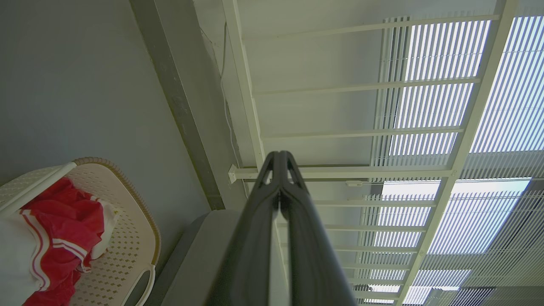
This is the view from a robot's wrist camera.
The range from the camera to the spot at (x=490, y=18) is 25 inches.
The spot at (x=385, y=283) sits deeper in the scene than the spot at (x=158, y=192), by 27 inches.
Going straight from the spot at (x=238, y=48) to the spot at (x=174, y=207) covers 24 inches.
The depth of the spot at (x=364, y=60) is 35 inches.
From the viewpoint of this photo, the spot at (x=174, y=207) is 28 inches away.
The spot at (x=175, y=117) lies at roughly 29 inches from the camera.
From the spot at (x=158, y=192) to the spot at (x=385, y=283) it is 60 inches.
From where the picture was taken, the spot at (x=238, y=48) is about 28 inches away.
